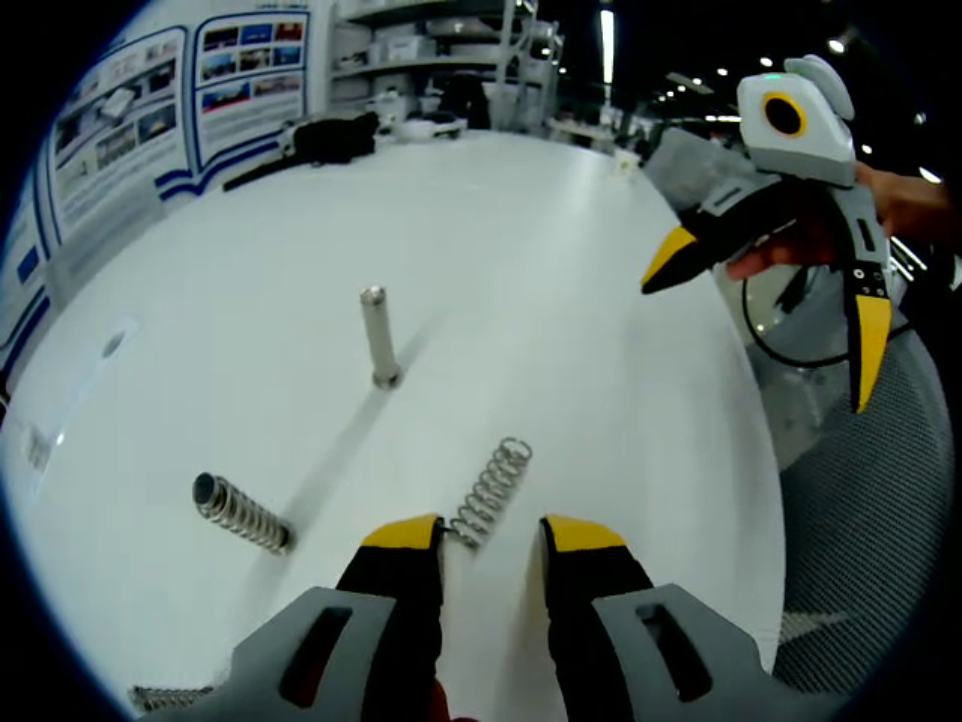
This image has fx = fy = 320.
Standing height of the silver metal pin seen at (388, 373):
2 inches
